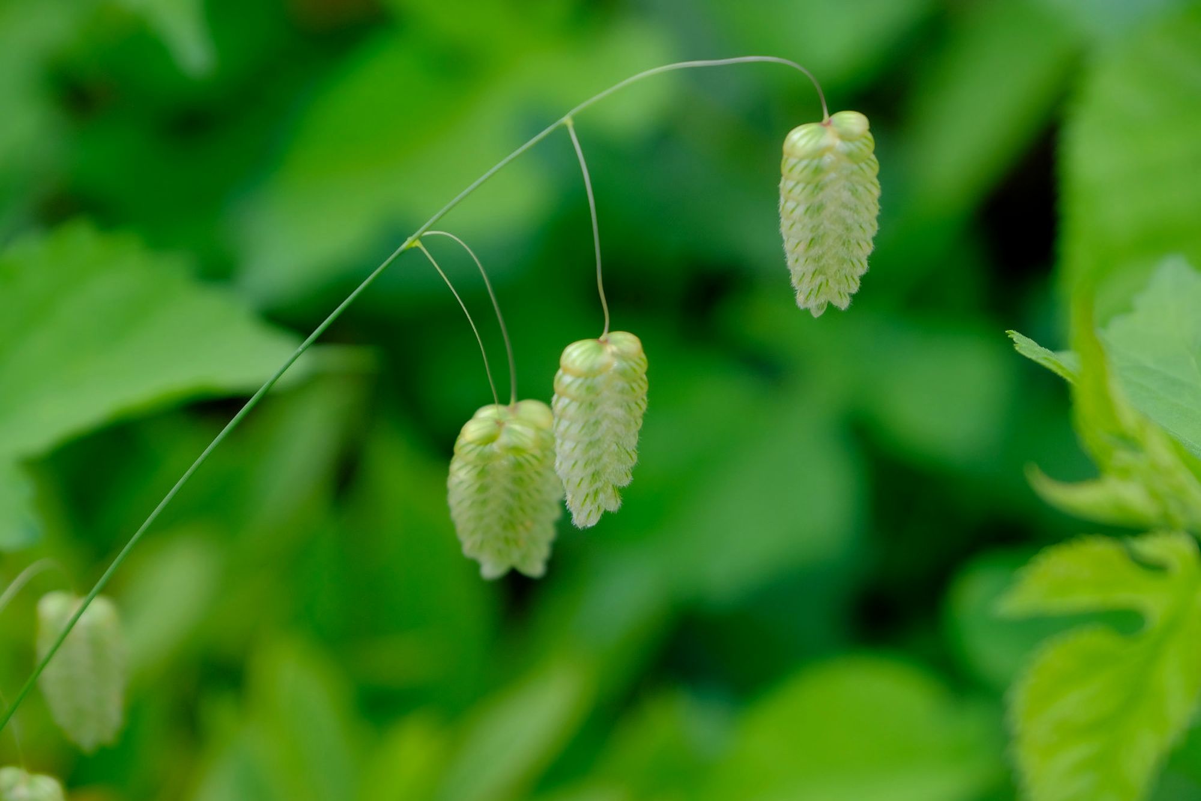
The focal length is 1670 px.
> how long the thin green stem seen at 593,222 in real life
(in inches)
0.7 in
